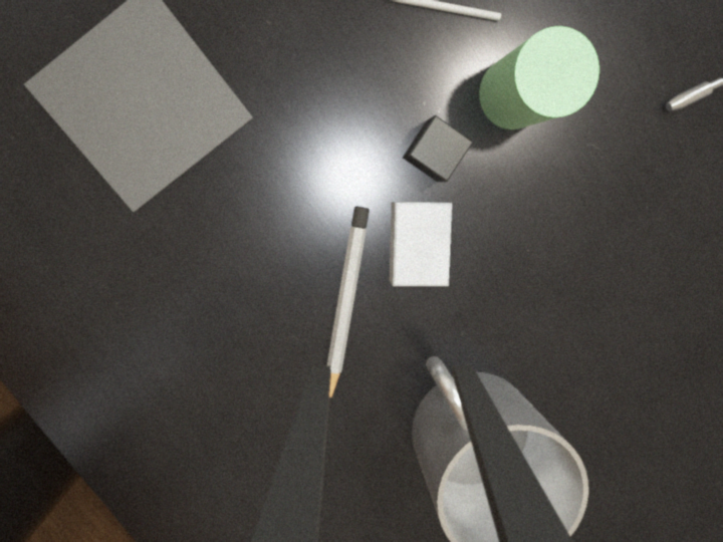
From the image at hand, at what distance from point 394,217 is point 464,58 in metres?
0.115

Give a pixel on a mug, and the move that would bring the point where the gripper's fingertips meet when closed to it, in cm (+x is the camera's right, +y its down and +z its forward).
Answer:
(464, 481), offset (6.7, 12.4, 21.7)

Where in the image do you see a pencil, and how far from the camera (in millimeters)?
(347, 292), 352 millimeters

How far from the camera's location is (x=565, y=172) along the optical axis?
36.0cm

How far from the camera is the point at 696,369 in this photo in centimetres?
39.2

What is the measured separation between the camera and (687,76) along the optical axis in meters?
0.356

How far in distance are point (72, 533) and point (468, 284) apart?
522 mm

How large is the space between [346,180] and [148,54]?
0.479 feet

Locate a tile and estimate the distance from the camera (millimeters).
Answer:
(139, 99), 329 millimeters

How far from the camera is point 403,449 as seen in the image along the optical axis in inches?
15.12

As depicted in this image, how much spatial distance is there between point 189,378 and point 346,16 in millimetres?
264

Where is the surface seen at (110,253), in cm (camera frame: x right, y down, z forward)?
(-16.6, -1.2, 34.5)

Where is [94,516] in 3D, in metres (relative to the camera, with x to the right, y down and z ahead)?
(-0.314, 0.289, 0.614)

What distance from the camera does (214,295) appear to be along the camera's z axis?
0.355 metres

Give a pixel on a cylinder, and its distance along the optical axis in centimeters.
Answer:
(540, 79), 28.5 centimeters

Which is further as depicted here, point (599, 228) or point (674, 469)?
point (674, 469)

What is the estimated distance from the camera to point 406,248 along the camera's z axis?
0.338m

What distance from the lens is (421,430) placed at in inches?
14.03

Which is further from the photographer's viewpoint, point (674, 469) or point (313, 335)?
point (674, 469)

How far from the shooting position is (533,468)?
1.201 ft

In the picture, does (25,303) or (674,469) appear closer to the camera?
(25,303)

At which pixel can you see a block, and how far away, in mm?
(420, 243), 338 mm

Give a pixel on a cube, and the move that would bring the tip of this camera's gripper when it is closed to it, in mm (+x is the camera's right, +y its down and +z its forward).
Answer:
[437,150], offset (37, -107, 151)
